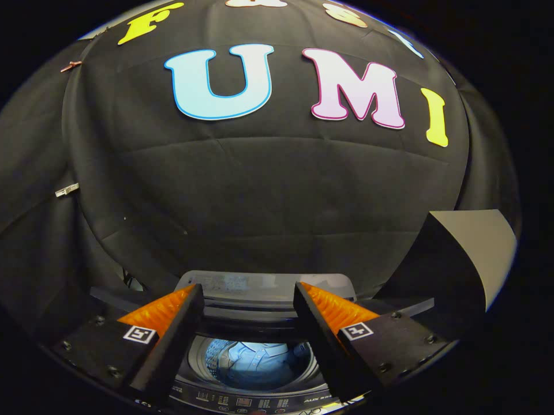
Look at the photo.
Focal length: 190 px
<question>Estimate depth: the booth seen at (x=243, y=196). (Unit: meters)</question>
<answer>About 0.605 m.</answer>
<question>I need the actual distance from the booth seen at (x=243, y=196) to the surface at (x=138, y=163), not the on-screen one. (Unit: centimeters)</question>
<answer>Looks like 39.0 cm.</answer>
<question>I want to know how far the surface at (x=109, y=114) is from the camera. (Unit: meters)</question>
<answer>0.373 m, roughly.</answer>
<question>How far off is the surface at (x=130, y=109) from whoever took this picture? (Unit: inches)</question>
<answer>That's 15.3 in.</answer>
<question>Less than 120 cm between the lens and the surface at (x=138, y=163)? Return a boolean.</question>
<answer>True</answer>
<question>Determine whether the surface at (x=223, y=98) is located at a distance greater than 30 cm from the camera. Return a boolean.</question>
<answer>True</answer>
